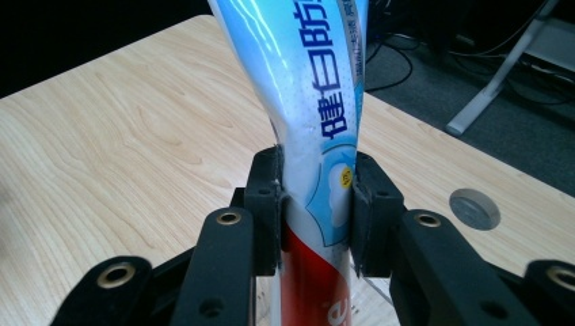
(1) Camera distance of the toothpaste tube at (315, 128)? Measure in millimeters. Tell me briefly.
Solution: I'd estimate 81 millimeters.
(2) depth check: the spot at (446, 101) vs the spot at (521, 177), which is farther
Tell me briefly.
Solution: The spot at (446, 101) lies farther out.
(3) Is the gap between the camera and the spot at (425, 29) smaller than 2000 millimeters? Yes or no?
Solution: Yes
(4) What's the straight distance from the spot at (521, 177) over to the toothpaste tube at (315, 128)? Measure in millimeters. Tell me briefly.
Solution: ~359 millimeters
